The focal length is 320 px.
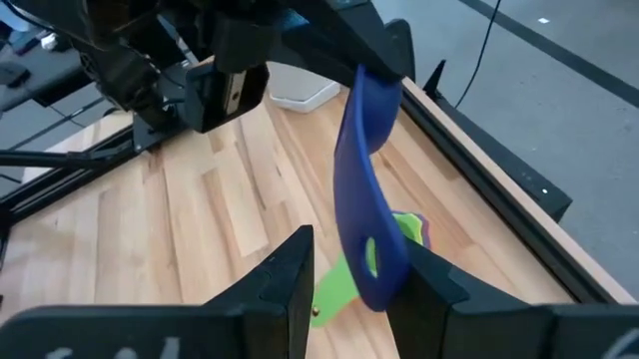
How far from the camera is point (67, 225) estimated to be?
569 millimetres

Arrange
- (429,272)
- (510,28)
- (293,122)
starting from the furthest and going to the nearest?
(510,28) → (293,122) → (429,272)

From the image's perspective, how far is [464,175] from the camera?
391mm

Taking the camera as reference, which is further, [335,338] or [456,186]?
[456,186]

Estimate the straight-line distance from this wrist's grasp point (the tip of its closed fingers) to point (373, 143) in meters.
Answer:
0.041

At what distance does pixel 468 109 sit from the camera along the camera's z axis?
4.793 ft

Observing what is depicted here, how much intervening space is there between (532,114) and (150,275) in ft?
4.984

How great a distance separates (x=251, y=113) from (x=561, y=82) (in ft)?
4.823

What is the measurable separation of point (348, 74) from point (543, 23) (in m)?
1.976

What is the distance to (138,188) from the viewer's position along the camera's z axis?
22.15 inches

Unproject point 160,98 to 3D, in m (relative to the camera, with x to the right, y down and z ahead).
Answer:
(-0.276, -0.147, 0.574)

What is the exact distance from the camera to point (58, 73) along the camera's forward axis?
30.51 inches

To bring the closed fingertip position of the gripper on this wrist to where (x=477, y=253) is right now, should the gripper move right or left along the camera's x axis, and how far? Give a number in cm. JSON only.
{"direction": "right", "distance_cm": 16.2}

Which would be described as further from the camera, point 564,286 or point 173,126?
point 173,126

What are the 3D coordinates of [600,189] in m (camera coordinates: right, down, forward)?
(1.004, 0.035, 1.123)

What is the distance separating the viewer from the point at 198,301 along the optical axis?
0.412 meters

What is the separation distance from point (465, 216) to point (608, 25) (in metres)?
1.771

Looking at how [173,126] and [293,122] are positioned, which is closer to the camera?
[293,122]

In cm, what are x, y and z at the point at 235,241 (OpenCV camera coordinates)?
(-11.0, 8.5, 44.3)

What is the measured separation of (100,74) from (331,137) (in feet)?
1.156

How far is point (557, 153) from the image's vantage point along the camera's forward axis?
123.4cm

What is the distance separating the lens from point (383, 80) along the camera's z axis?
0.131 m

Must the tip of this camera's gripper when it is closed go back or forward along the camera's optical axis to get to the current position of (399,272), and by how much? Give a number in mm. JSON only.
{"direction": "back", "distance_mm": 29}

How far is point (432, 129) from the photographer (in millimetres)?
424

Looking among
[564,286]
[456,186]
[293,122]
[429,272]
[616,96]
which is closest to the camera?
[429,272]

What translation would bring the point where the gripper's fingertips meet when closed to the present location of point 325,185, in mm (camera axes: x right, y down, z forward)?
(4, -11, 335)

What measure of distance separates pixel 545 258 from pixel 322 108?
14.10 inches
